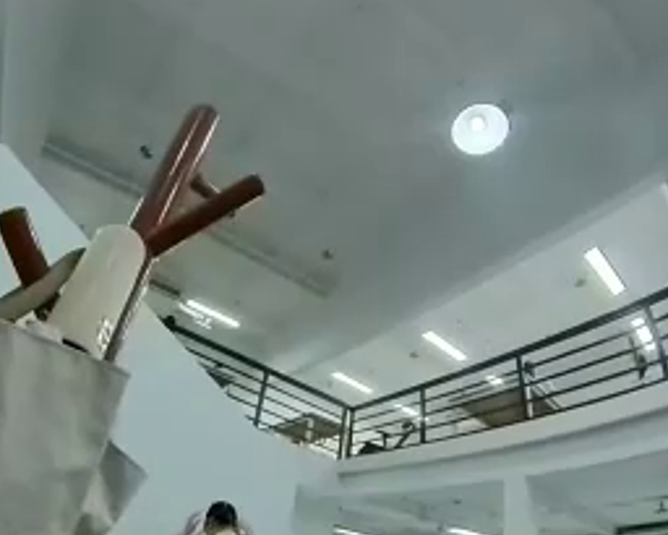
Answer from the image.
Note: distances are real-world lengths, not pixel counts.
dist pixel (272, 53) to pixel (348, 387) ... 5.8 m
z offset pixel (298, 183) from pixel (272, 53) ... 1.0 m
pixel (303, 533) compared to pixel (491, 139), nearer ... Pixel (491, 139)
